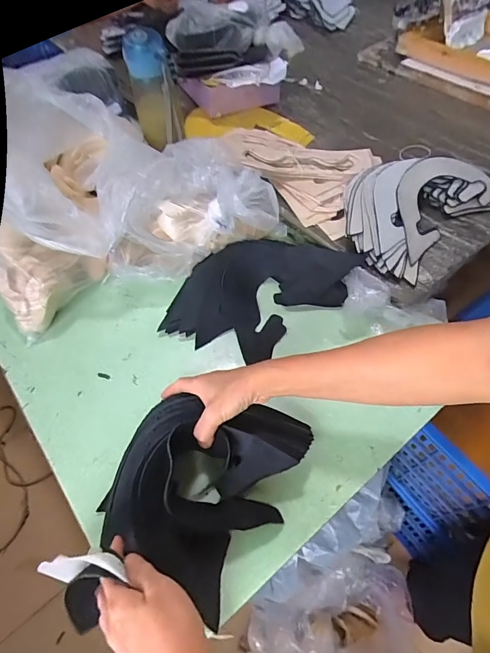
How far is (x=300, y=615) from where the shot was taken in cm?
83.7

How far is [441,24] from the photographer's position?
34.91 inches

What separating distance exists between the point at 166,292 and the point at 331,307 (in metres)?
0.256

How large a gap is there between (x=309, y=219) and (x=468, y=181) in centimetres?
26.7

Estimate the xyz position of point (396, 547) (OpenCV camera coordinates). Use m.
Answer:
(0.407, 0.593, 1.028)

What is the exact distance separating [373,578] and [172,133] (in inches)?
37.97

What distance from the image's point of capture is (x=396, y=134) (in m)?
0.774

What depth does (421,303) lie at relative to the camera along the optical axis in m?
0.547

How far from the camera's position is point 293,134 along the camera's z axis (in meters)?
0.762

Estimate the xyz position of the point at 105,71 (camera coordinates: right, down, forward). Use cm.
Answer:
(-28.9, -52.7, 79.2)

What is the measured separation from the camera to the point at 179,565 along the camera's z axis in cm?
40.1

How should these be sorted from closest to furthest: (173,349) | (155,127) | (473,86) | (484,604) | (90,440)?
(484,604) < (90,440) < (173,349) < (155,127) < (473,86)

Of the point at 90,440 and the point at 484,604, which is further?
the point at 90,440

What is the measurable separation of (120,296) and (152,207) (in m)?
0.152

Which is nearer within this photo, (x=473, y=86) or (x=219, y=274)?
(x=219, y=274)

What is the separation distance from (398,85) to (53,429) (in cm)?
98.5

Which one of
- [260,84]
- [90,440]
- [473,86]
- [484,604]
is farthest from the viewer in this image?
[473,86]

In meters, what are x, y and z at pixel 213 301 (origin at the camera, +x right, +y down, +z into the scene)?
(-0.049, -0.038, 0.585)

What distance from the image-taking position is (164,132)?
65.1 cm

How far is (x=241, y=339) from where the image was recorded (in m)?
0.561

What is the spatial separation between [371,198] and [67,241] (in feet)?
1.465

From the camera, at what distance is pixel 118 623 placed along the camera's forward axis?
0.300 metres

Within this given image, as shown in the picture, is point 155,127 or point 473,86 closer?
point 155,127
